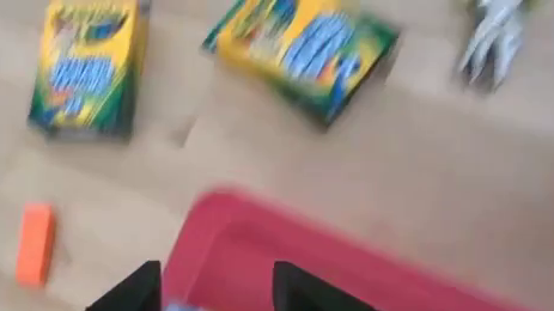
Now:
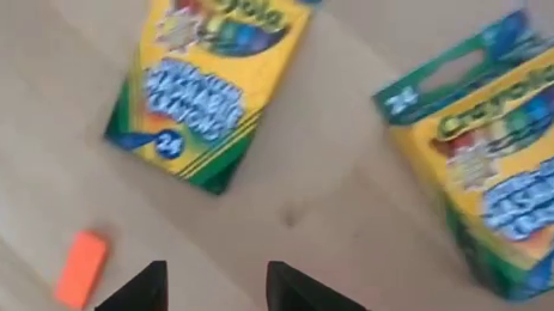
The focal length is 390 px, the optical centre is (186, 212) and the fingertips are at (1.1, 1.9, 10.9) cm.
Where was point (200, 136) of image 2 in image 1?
[91, 94]
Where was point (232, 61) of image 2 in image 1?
[100, 45]
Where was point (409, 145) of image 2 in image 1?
[226, 55]
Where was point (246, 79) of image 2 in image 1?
[111, 51]
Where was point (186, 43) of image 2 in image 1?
[69, 46]
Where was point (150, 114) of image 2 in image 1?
[56, 94]
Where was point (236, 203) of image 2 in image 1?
[139, 145]
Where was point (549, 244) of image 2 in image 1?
[333, 73]
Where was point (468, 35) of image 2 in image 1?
out of view
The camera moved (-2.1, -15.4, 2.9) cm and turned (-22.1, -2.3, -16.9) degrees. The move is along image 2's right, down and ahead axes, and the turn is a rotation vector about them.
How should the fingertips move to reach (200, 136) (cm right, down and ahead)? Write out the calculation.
In image 1: (91, 94)
Lens distortion: small
Without the rotation = (91, 94) rotated by (22.1, 2.3, 16.9) degrees = (159, -127)
Parallax in y = -127 - 136 = -263 px
Pixels from centre = -127 - 212 = -339 px
Depth = (focal length × move down - pixels from centre × move ahead) / parallax = (390 × (-15.4) - (-339) × 2.9) / (-263) = (-6006 - (-983.1)) / (-263) = -5022.9 / (-263) = 19.1 cm
Right of the camera = (x - centre x) × depth / focal length = (200 - 186) × 19.1 / 390 = 0.7 cm
Down from the camera = (y - centre y) × depth / focal length = (136 - 212) × 19.1 / 390 = -3.7 cm
From the fingertips = (right, down, depth) - fingertips = (0.7, -3.7, 19.1) - (1.1, 1.9, 10.9) = (-0.4, -5.6, 8.2) cm
Would the fingertips close on that exact spot? no
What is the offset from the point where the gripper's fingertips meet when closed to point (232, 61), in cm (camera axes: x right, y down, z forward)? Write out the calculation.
In image 1: (100, 45)
Lens distortion: small
Without the rotation = (100, 45) rotated by (22.1, 2.3, 16.9) degrees = (187, -202)
Parallax in y = -202 - 61 = -263 px
Pixels from centre = -202 - 212 = -414 px
Depth = (focal length × move down - pixels from centre × move ahead) / parallax = (390 × (-15.4) - (-414) × 2.9) / (-263) = (-6006 - (-1200.6)) / (-263) = -4805.4 / (-263) = 18.3 cm
Right of the camera = (x - centre x) × depth / focal length = (232 - 186) × 18.3 / 390 = 2.2 cm
Down from the camera = (y - centre y) × depth / focal length = (61 - 212) × 18.3 / 390 = -7.1 cm
From the fingertips = (right, down, depth) - fingertips = (2.2, -7.1, 18.3) - (1.1, 1.9, 10.9) = (1.1, -9.0, 7.4) cm
Would the fingertips close on that exact spot? no
